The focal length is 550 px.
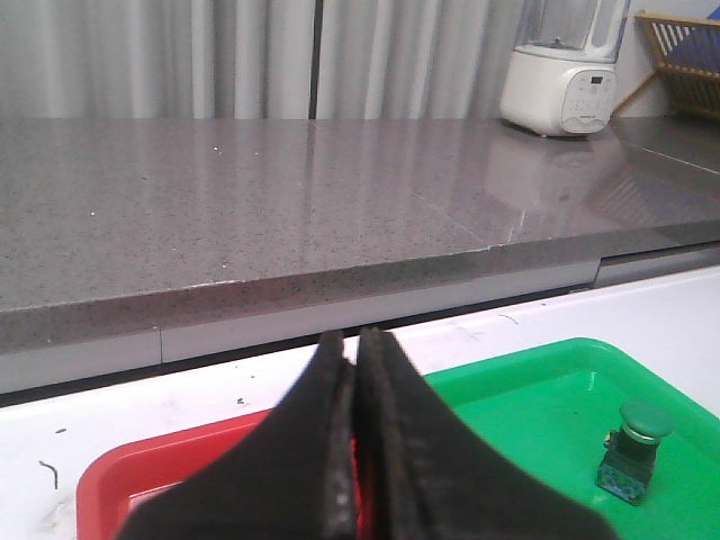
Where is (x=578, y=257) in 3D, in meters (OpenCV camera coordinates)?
(0.283, 0.016, 0.720)

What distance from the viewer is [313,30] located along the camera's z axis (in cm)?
113.6

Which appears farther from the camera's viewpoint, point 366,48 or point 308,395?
point 366,48

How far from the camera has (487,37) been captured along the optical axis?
136.1 centimetres

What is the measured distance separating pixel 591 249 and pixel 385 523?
0.717 meters

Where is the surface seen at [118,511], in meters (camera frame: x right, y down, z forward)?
(-0.172, 0.189, 0.394)

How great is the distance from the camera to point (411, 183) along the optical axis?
84.2 cm

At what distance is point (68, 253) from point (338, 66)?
2.652 feet

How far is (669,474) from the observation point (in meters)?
0.469

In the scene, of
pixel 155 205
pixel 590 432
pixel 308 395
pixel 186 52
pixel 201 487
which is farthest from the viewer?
pixel 186 52

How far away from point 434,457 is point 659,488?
481mm

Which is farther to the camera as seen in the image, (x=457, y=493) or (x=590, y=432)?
(x=590, y=432)

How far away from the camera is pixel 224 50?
1.092 metres

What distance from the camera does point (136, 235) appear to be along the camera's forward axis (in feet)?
1.958

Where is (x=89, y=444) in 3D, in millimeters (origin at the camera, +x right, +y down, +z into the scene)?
(-221, 162, 452)

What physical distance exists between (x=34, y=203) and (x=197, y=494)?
694mm

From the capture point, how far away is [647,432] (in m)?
0.419

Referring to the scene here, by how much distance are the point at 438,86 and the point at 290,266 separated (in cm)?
93.3

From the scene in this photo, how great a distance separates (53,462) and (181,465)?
0.103 meters

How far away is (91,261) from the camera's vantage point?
53.6 cm

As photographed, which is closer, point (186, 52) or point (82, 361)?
point (82, 361)

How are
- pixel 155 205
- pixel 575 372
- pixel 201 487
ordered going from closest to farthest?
pixel 201 487 → pixel 575 372 → pixel 155 205

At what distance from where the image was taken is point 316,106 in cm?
122.8
